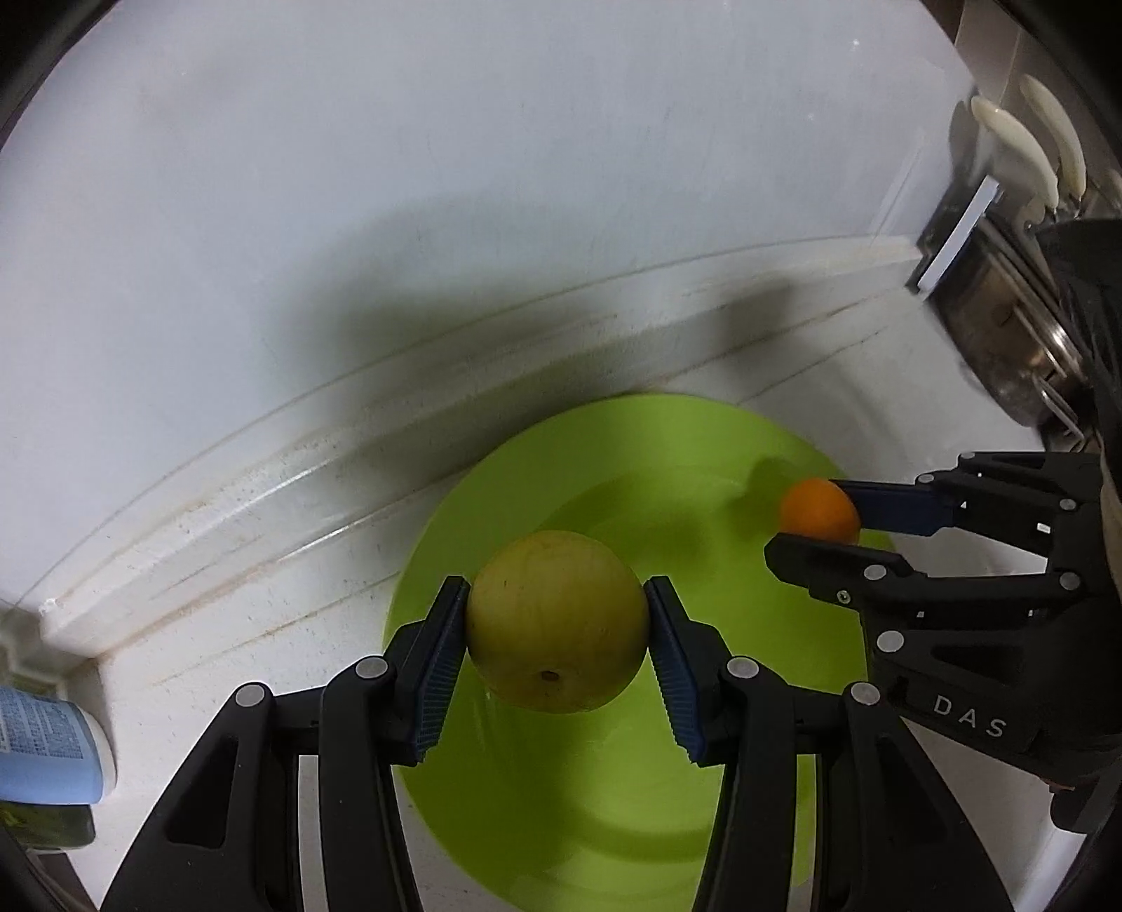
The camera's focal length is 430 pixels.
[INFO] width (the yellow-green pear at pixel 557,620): 4.5 centimeters
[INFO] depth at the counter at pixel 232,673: 13.4 centimeters
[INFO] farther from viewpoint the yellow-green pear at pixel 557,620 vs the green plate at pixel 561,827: the green plate
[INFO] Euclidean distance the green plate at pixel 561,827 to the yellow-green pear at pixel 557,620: 9.2 centimeters
